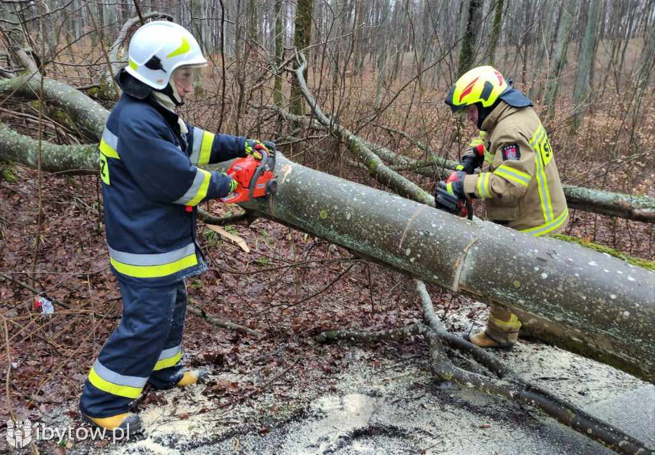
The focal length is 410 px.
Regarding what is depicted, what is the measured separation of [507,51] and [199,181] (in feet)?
32.1

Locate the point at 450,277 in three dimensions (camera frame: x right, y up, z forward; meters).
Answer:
(0.57, -0.23, 1.90)

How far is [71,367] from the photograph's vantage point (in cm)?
268

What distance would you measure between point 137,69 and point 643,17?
66.1 ft

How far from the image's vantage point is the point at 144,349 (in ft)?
7.22

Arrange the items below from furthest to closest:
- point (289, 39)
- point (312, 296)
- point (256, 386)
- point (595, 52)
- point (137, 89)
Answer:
1. point (595, 52)
2. point (289, 39)
3. point (312, 296)
4. point (256, 386)
5. point (137, 89)

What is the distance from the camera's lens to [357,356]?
9.80 feet

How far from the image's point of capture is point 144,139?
1.94m

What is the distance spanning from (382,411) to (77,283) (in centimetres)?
292

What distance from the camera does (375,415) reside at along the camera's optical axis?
2.37 metres

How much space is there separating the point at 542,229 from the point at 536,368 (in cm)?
104

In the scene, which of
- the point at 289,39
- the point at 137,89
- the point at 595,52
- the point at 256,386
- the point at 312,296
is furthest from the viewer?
the point at 595,52

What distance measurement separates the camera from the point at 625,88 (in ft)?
21.4

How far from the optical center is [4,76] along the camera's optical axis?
4.16 metres

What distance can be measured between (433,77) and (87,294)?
668cm

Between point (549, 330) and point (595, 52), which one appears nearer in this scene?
point (549, 330)

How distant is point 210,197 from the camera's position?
208 centimetres

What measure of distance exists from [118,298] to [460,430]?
2.35 metres

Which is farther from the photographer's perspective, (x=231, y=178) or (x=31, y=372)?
(x=31, y=372)

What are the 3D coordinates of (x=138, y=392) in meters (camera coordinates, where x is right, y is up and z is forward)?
(-1.03, -0.90, 2.22)

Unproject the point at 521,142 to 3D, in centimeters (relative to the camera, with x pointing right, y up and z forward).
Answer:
(124, 54, 261)

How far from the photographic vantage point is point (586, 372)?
297 cm

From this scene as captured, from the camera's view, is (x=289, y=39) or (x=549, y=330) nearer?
(x=549, y=330)
